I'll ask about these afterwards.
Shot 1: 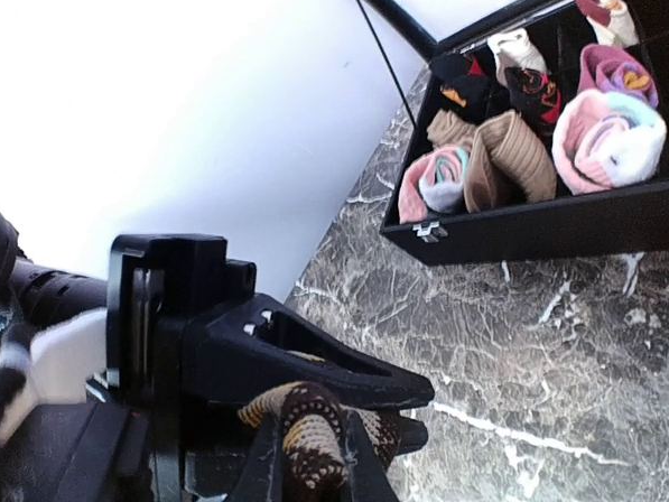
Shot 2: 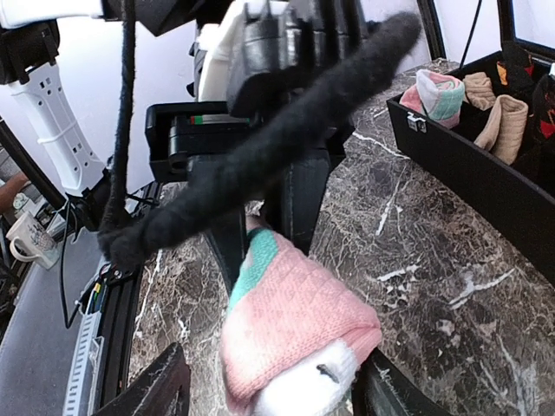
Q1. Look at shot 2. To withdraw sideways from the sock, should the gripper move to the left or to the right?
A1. Left

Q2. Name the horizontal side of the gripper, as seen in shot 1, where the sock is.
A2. Right

